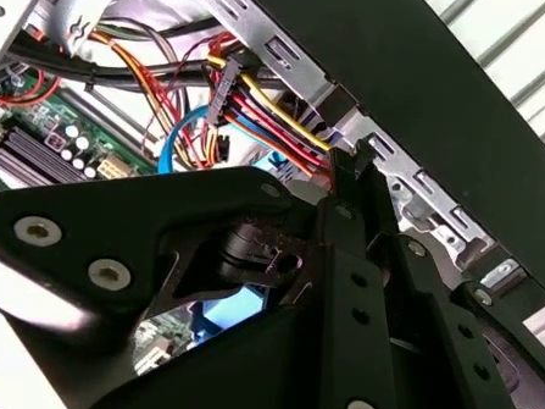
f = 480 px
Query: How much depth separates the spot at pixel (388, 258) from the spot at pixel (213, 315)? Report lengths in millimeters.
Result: 109 millimeters
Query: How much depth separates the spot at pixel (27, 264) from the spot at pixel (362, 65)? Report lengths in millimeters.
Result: 83 millimeters
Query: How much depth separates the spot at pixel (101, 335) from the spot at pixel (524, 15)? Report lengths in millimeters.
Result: 232 millimeters
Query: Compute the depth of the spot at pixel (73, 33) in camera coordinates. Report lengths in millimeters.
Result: 266 millimeters
